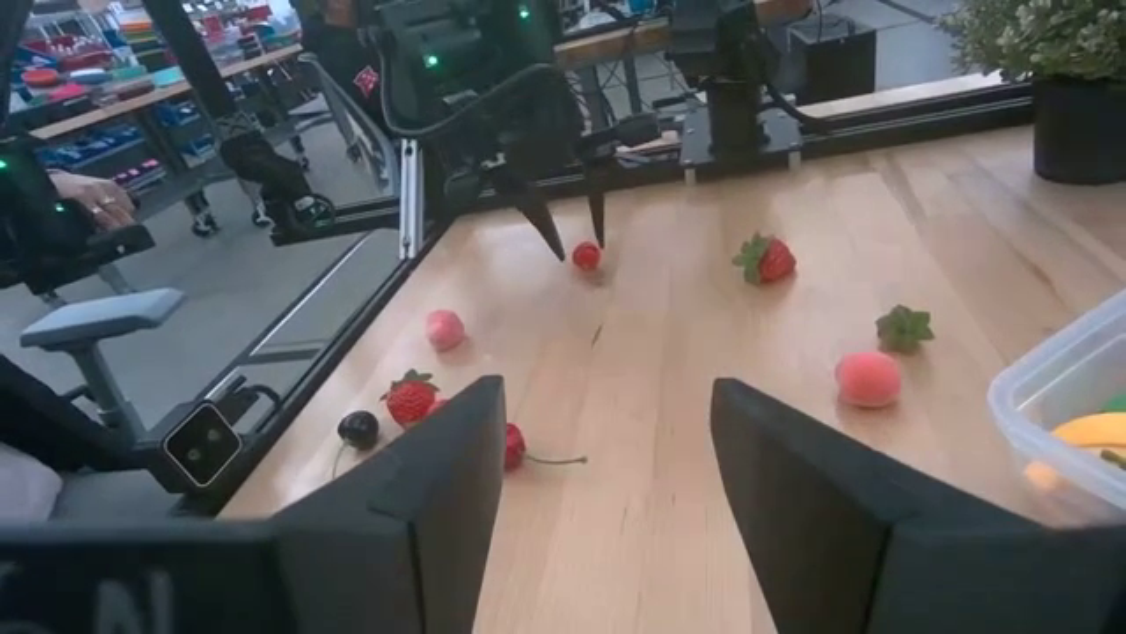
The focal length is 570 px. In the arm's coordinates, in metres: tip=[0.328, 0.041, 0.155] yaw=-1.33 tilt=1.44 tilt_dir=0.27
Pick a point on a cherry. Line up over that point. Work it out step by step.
Cherry: at (586, 256)
Spot straight below the gripper: below the image
Offset right in the image: about -0.018 m
Offset up in the image: about 0.397 m
Image right, in the arm's axes = (cos(yaw), sin(yaw)) = (cos(-1.33), sin(-1.33)) = (0.238, -0.971)
Image up, in the arm's axes = (-sin(yaw), cos(yaw)) = (0.971, 0.238)
Move = offset right * image right + offset up * image up = -0.018 * (0.238, -0.971) + 0.397 * (0.971, 0.238) = (0.381, 0.112) m
Target = tip + move = (0.328, 0.041) + (0.381, 0.112) = (0.709, 0.153) m
Distance to move = sqrt(0.381^2 + 0.112^2) = 0.397 m
Lined up before moving (within 0.02 m)? 0.397 >= 0.02, so no
